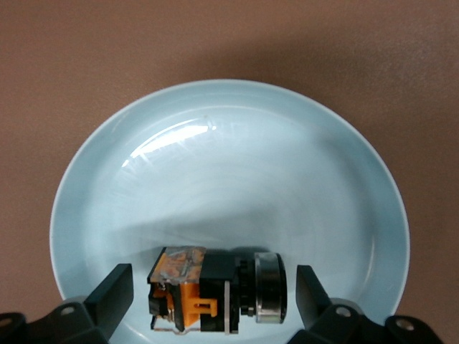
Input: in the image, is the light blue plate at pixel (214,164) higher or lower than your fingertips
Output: higher
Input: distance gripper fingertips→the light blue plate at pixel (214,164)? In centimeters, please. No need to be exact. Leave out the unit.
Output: 7
